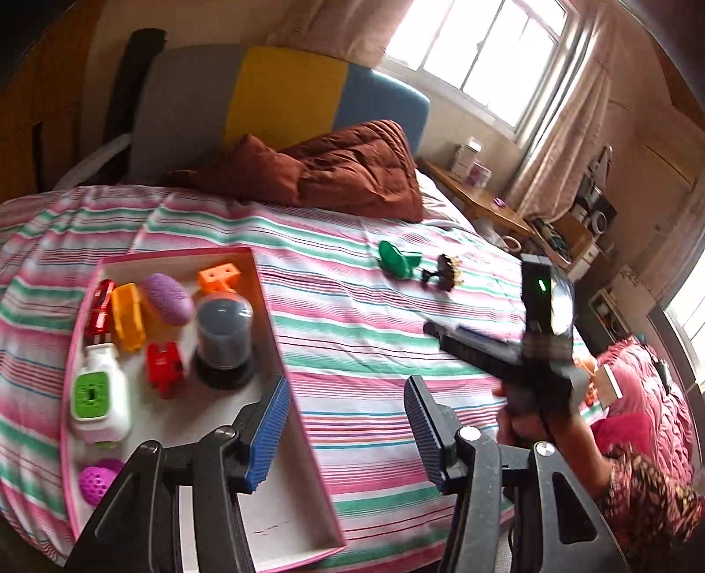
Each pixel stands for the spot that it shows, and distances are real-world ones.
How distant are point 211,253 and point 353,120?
32.90 inches

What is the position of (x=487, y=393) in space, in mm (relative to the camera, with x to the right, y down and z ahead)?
(180, 109, 299)

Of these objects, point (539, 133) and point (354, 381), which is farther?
point (539, 133)

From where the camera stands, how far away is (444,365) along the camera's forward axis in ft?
1.02

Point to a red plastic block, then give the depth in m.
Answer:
(164, 368), 0.174 m

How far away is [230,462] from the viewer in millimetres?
67

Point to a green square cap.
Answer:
(100, 397)

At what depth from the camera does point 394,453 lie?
0.682 ft

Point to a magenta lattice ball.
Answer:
(95, 485)

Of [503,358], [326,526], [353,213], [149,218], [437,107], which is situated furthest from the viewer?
[437,107]

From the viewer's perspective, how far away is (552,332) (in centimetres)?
15.6

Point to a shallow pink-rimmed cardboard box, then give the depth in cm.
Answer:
(266, 352), 23.3 cm

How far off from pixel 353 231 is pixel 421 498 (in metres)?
0.40

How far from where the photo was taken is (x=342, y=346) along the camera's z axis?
27.6 cm

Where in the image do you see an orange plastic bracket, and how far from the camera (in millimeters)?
(219,278), 249 millimeters

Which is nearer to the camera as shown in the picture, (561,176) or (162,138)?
(162,138)

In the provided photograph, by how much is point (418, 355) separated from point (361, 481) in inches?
6.52

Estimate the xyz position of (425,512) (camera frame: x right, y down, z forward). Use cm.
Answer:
(6.7, 17.3, 17.4)

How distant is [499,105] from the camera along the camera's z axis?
1.12 meters

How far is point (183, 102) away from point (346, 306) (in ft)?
3.06

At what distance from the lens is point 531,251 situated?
1.55 m

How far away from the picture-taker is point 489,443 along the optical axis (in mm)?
68
